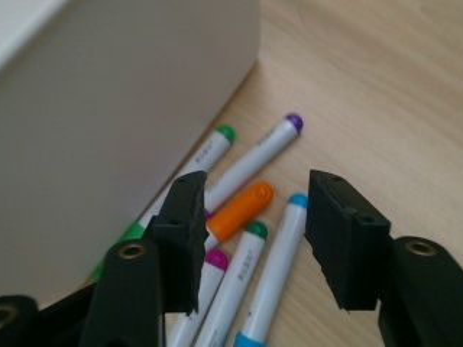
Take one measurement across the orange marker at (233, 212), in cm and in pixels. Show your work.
Real size: about 1.7 cm
Edge pixels: (225, 204), (244, 225)
Size in the image = sqrt((244 - 225)^2 + (225 - 204)^2) = 28 px
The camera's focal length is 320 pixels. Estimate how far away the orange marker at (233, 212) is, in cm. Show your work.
Depth = focal length * real size / size in the image = 320 * 1.7 / 28 = 19.4 cm
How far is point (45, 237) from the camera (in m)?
0.137
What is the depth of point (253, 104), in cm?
23.2
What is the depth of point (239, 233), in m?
0.202
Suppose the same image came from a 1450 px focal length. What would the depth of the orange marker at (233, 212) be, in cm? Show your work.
Depth = focal length * real size / size in the image = 1450 * 1.7 / 28 = 88.0 cm
